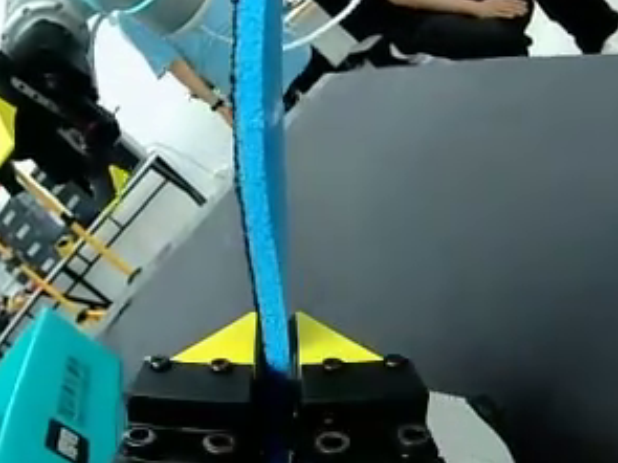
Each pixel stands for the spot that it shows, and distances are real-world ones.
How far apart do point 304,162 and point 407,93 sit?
0.201 m

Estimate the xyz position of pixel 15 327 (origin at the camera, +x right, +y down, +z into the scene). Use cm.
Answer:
(-198.0, 76.7, 253.7)

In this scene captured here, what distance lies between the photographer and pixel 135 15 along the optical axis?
16.96 inches

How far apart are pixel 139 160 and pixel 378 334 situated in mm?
2534

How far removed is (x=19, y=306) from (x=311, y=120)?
2662 mm

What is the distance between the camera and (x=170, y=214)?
10.207ft

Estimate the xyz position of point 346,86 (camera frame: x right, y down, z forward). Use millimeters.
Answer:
(74, -272, 807)

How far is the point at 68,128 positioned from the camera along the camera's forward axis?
1.040ft

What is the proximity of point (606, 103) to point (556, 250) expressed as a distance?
147mm

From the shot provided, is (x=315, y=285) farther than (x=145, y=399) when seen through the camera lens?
Yes

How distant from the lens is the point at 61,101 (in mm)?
305

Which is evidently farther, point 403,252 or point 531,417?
point 403,252

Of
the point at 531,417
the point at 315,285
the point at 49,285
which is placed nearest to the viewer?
the point at 531,417

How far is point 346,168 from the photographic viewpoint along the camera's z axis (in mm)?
589

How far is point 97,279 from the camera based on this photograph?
307.8 cm

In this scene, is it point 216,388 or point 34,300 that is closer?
point 216,388

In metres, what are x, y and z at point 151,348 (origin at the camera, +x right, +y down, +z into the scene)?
(-0.236, 0.188, 0.638)

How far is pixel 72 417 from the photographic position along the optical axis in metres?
0.466

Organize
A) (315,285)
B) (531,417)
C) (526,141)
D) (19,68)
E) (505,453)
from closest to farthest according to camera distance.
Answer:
(505,453)
(531,417)
(19,68)
(526,141)
(315,285)

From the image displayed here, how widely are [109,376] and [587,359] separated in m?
0.637

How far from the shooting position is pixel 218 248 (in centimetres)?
71.8

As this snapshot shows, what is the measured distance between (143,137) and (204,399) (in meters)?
3.074

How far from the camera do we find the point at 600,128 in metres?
0.300
